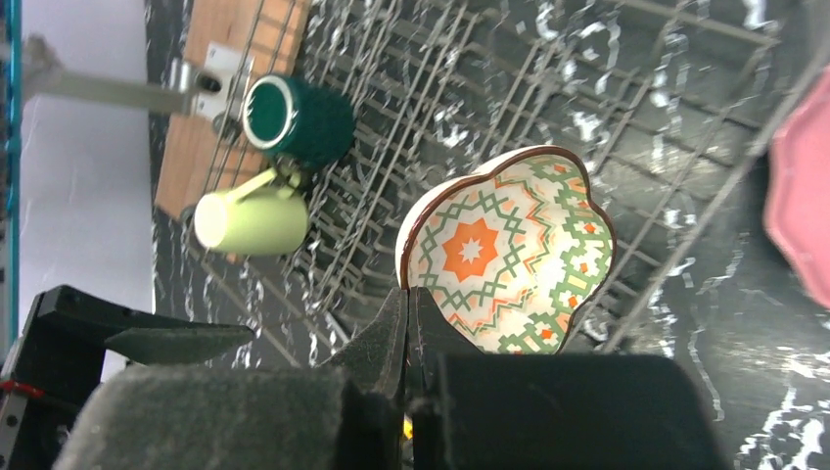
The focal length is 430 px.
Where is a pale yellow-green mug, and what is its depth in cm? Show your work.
Location: (252, 215)
Edges: (194, 230), (304, 205)
Apparent size = √((304 − 194)² + (230 − 205)²) = 113 px
Real size ≈ 12.2 cm
Depth = focal length × real size / apparent size = 430 × 12.2 / 113 = 46.4 cm
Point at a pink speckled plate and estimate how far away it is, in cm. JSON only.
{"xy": [797, 214], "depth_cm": 25.1}
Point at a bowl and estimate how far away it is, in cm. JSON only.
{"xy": [505, 245], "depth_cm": 16.9}
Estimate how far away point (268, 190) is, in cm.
48.6
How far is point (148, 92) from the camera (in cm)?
49.1
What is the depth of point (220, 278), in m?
0.627
